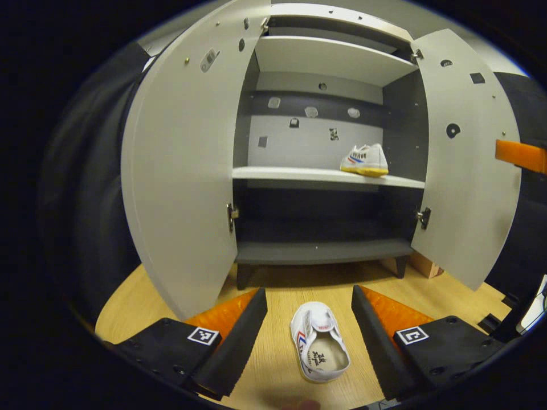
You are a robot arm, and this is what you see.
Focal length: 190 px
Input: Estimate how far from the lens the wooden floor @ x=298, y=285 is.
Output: 0.436 m
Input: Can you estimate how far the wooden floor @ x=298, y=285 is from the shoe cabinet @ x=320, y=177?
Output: 0.319 m
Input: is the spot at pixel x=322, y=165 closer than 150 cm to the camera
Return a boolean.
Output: true
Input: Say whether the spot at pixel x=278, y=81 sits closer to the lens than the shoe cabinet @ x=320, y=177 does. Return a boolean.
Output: false
